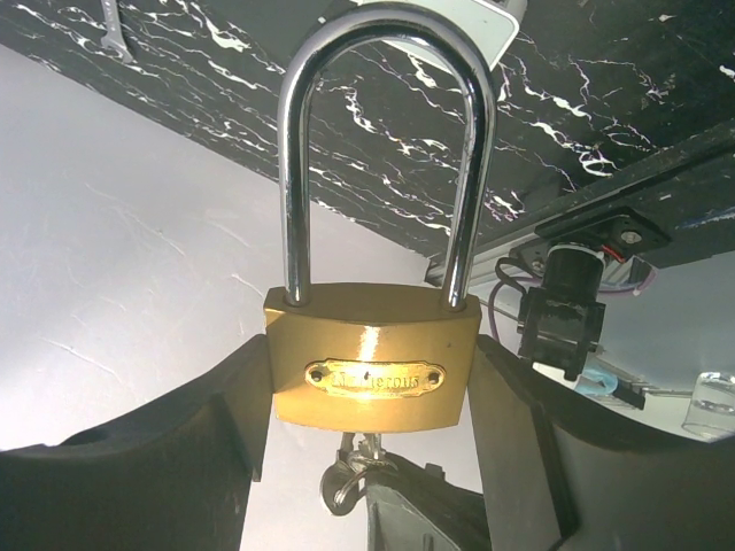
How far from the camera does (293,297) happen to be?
129 millimetres

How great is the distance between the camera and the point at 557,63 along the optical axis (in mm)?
351

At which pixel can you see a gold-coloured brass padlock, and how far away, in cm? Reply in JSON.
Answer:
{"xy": [372, 355], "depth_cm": 13.2}

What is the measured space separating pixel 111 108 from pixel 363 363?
71.9cm

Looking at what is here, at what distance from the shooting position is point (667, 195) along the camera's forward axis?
17.37 inches

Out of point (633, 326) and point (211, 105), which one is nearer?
point (211, 105)

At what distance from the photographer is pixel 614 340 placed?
0.826 meters

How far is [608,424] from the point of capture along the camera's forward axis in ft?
0.252

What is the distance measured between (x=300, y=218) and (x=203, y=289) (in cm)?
65.3

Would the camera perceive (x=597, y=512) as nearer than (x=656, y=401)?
Yes

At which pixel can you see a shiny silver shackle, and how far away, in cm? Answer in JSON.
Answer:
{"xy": [295, 172], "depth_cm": 11.5}

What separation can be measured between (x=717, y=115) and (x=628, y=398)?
0.779 meters

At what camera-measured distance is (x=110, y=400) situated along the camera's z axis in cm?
66.9

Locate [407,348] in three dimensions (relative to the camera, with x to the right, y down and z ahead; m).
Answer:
(0.010, 0.019, 0.131)

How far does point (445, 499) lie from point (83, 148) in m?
0.730

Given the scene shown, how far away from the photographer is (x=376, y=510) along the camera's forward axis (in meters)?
0.187

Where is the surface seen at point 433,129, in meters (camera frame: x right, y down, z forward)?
(0.063, -0.140, 0.475)

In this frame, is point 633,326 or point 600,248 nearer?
point 600,248

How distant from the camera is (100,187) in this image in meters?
0.709
